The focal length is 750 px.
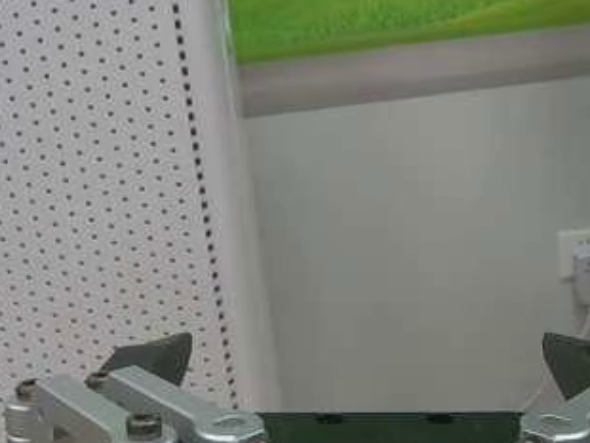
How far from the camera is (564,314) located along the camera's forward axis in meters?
1.301

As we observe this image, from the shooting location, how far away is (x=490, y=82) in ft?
3.928

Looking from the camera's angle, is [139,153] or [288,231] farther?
[288,231]

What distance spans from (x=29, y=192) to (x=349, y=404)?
808mm

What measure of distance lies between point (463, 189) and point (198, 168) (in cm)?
65.4

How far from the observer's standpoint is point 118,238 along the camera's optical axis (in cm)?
71.7

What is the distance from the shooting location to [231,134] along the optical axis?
2.418 feet

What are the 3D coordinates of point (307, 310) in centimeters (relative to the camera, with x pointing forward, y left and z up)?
(130.4, -2.3, -15.2)

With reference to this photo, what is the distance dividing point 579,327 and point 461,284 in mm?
228

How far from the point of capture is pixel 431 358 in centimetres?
132.6

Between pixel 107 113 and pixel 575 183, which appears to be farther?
pixel 575 183

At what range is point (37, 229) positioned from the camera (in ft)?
2.343

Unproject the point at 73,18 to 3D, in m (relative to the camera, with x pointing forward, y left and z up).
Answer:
(0.665, 0.196, 0.181)

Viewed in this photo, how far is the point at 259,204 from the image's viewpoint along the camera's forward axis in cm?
124.9

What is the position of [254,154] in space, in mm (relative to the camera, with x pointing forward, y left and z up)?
(1226, 65, 110)

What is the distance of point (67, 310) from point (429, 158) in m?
0.689

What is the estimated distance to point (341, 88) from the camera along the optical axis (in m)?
1.202

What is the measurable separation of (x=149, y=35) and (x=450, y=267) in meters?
0.768

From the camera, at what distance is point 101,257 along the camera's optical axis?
722mm

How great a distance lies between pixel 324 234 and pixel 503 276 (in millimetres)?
317

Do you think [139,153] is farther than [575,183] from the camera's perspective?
No
